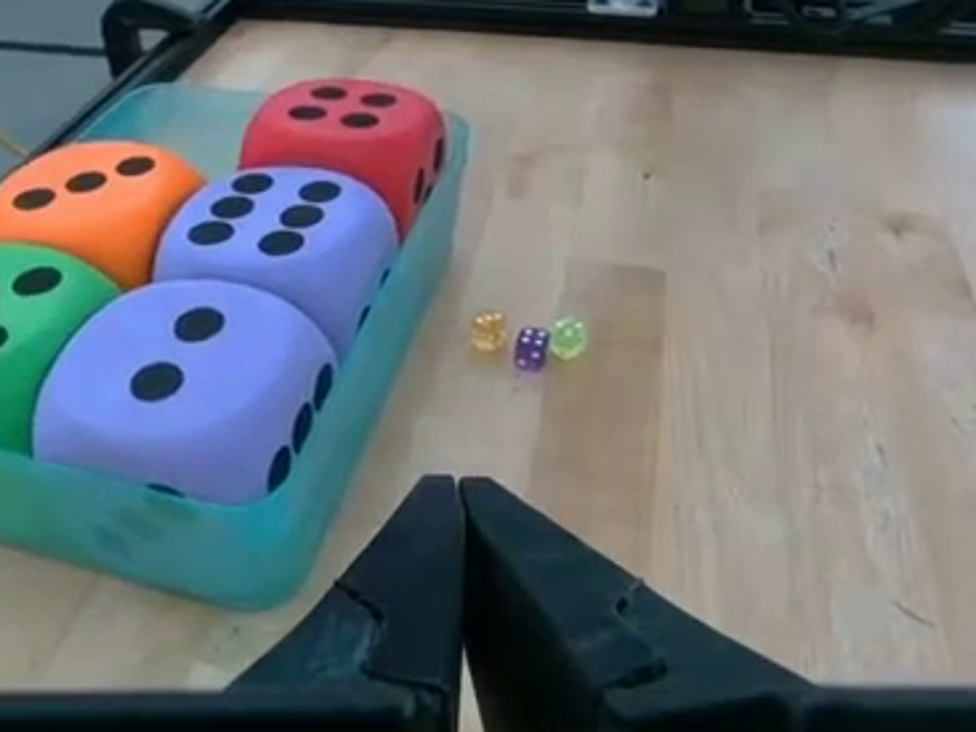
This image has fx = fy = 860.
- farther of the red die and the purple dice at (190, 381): The red die.
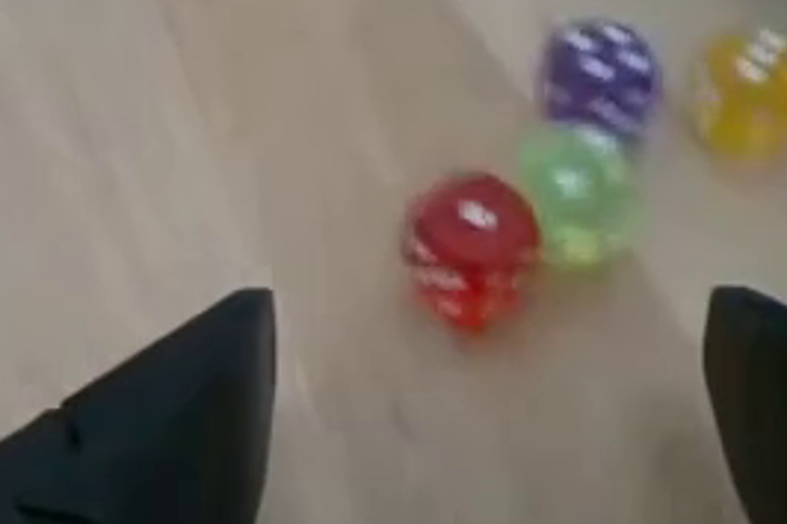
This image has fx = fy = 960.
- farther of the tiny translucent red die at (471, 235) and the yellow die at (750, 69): The yellow die.
